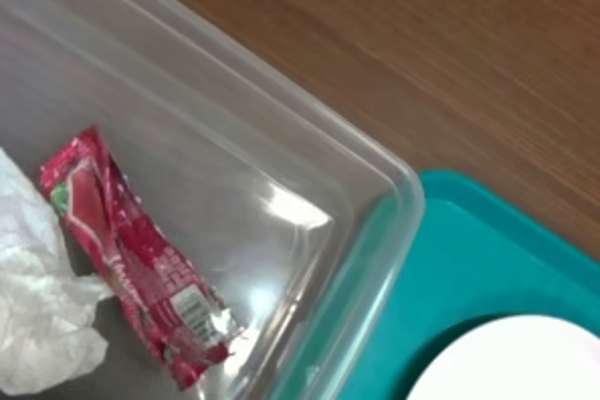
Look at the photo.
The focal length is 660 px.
Q1. Quick check: width of the red wrapper located at (176, 314)? I need it in m.
A1. 0.034

Q2. Please estimate the real-world length of the red wrapper located at (176, 314), taking its longest visible dimension. I need it in m.
A2. 0.127

